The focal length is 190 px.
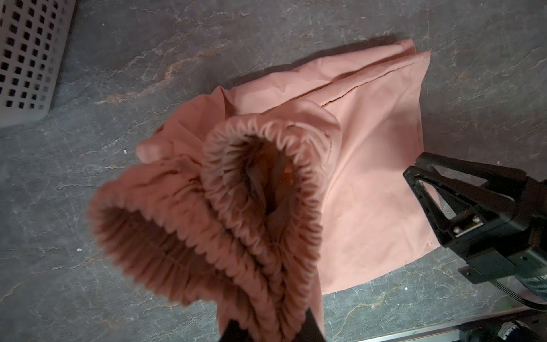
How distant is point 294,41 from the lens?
27.4cm

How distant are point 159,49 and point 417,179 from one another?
1.140 feet

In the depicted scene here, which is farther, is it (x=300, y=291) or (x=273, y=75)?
(x=273, y=75)

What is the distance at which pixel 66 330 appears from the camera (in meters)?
0.278

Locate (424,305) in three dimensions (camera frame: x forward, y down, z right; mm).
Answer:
(349, 231, 279)

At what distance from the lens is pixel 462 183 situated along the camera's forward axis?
0.582ft

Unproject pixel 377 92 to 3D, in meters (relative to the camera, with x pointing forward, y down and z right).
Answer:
(0.267, -0.100, 0.147)

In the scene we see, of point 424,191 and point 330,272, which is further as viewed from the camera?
point 330,272

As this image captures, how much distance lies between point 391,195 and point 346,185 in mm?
79

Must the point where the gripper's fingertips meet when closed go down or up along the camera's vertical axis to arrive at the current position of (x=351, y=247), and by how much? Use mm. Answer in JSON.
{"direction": "down", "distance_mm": 64}

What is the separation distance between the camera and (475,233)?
0.170 m

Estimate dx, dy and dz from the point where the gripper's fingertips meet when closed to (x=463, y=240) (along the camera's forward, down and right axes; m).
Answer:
(0.084, 0.011, 0.179)

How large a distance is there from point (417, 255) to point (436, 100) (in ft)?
0.785

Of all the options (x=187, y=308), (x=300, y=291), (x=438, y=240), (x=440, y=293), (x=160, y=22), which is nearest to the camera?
(x=300, y=291)

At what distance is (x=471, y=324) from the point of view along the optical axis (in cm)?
36.3

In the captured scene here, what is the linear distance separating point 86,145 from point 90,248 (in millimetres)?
135

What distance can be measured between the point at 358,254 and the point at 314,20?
0.335m

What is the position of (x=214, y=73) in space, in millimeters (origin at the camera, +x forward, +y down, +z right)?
(266, -124, -78)

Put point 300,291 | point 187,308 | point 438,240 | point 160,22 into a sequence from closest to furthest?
point 300,291
point 438,240
point 160,22
point 187,308

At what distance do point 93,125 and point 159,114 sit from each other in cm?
8.4

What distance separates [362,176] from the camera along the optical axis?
29.1cm

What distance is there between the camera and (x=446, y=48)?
30.2 cm

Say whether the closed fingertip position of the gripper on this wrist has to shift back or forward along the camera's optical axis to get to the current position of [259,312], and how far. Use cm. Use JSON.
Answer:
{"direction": "back", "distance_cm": 2.9}

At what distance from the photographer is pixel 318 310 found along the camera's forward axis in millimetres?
89

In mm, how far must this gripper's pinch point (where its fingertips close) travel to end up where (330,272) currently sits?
246

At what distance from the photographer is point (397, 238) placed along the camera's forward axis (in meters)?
0.309

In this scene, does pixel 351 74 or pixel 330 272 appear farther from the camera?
pixel 330 272
